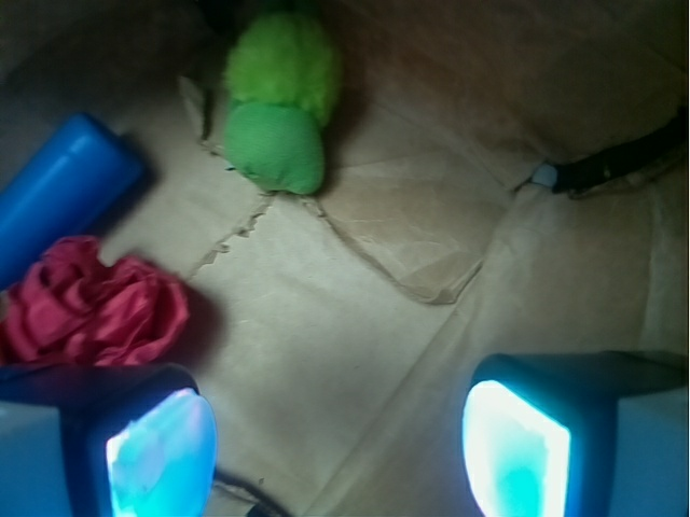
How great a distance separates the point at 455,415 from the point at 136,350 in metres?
0.11

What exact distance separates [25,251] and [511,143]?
18.6 centimetres

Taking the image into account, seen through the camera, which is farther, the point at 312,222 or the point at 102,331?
the point at 312,222

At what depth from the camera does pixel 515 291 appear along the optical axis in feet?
0.41

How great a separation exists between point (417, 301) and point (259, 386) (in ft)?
0.22

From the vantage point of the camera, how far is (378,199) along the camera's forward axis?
0.462ft

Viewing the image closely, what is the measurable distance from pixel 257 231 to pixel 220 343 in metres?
0.05

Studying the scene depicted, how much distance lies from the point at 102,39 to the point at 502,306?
0.622ft

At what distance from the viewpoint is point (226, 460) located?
0.13 meters

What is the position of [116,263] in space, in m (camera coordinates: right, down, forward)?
(-0.083, 0.000, 0.136)

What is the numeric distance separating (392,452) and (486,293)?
2.59 inches

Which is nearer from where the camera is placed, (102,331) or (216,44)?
(102,331)

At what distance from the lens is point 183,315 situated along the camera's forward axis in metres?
0.12

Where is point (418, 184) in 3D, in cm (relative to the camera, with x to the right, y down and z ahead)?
(3.6, -3.1, 13.9)

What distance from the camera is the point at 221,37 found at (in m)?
0.15

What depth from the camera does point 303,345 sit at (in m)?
0.14

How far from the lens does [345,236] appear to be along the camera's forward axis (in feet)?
0.46

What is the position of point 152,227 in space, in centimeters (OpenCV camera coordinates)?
(-7.5, -1.5, 15.1)

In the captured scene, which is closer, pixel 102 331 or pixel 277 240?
pixel 102 331

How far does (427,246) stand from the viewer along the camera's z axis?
13.3 cm

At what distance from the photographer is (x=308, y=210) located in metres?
0.14
